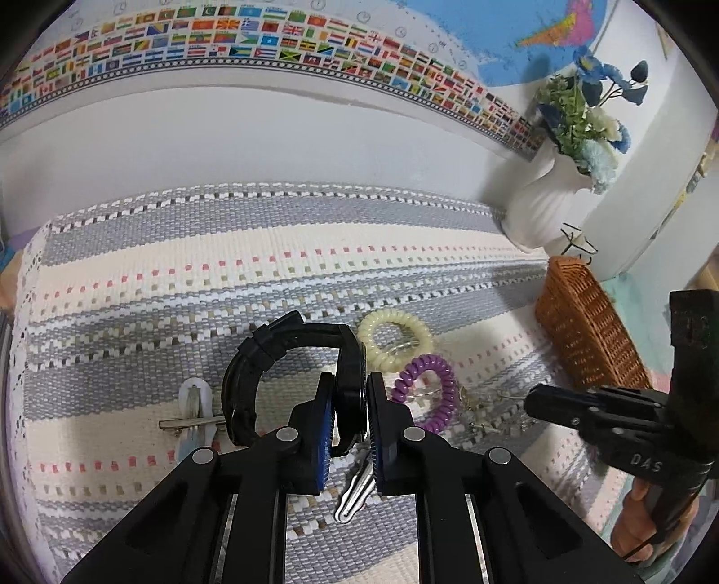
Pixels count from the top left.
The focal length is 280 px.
Prompt: Find the depth of the surface at (x=142, y=202).
Response: Along the camera's viewing axis, the surface at (x=142, y=202) is 17 cm out.

Prompt: What's the range from the camera to the surface at (x=415, y=129)?
Response: The photo places the surface at (x=415, y=129) at a depth of 26 cm.

Prompt: how far away is the surface at (x=244, y=287) from the camera in this shot
Response: In camera coordinates, the surface at (x=244, y=287) has a depth of 18 cm.

Prompt: Range to the surface at (x=548, y=114)?
Response: By my estimate, the surface at (x=548, y=114) is 23 cm from the camera.

Prompt: Is the surface at (x=312, y=256) at less than 40 cm from the camera? True or false?
Response: true

Prompt: Tell me the distance between the camera and the surface at (x=278, y=80).
Response: The surface at (x=278, y=80) sits 17 cm from the camera.

Prompt: How far is the surface at (x=276, y=197) from where the picture was taken?
Response: The depth of the surface at (x=276, y=197) is 23 cm.

Prompt: Length of the straight line joining the surface at (x=278, y=80) and the surface at (x=142, y=202)?
Response: A straight line from the surface at (x=278, y=80) to the surface at (x=142, y=202) would be 16 cm long.

